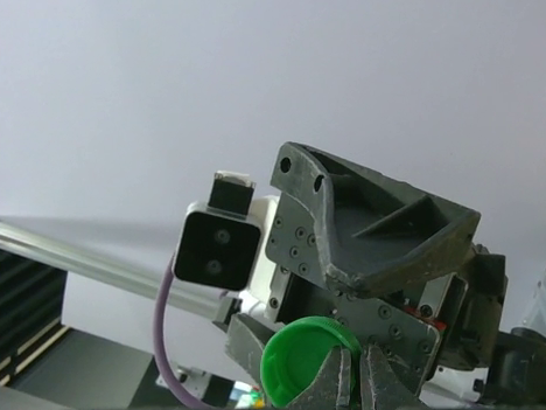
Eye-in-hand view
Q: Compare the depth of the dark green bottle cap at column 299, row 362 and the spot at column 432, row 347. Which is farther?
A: Of the dark green bottle cap at column 299, row 362 and the spot at column 432, row 347, the more remote from the camera is the spot at column 432, row 347.
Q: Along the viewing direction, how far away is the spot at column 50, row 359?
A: Along the camera's viewing axis, the spot at column 50, row 359 is 3857 mm out.
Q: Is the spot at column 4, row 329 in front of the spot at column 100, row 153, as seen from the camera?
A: No
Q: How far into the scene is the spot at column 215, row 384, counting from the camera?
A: From the viewpoint of this photo, the spot at column 215, row 384 is 1336 mm away.
